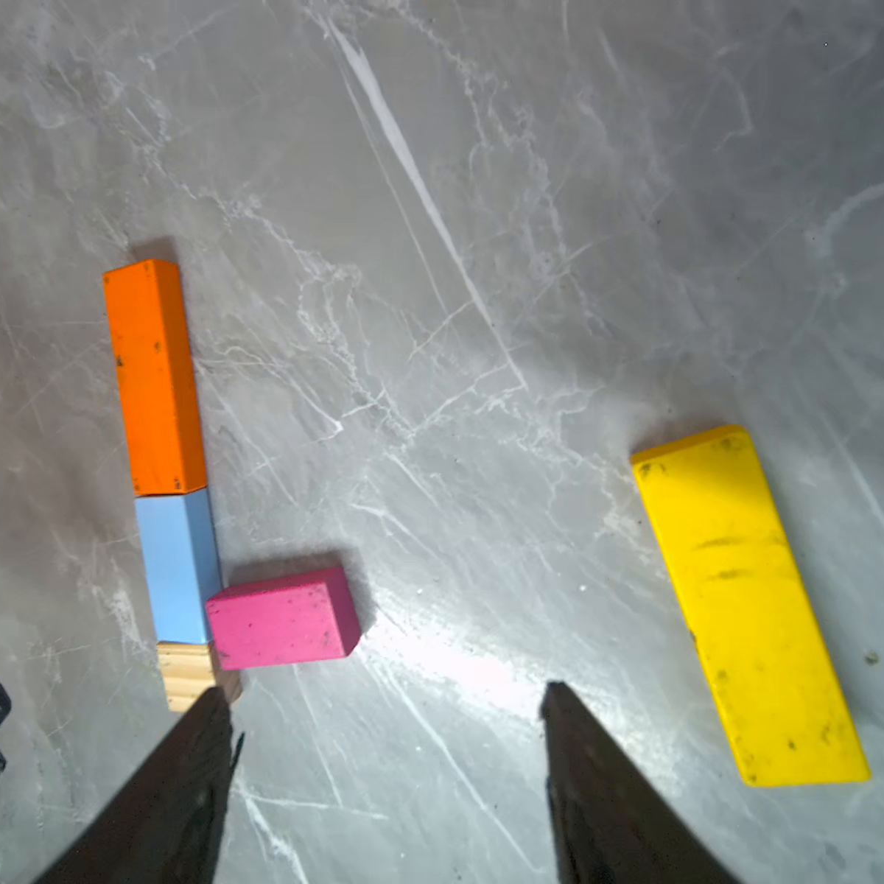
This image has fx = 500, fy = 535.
| the pink block @ (278,621) left-right relation to gripper | left |
| the blue block @ (175,535) lateral side vs the fingertips | left |
| fingertips to the pink block @ (278,621) along approach axis (centimeters) | 7.9 |
| remaining fingertip advance to the blue block @ (175,535) (centimeters) | 10.4 |
